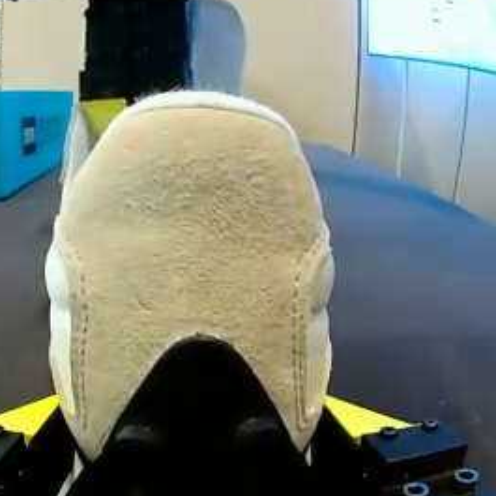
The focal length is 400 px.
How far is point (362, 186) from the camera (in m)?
0.574
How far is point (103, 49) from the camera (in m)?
0.143
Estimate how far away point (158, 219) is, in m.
0.078
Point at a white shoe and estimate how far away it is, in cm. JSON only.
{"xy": [191, 231], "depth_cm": 7.8}
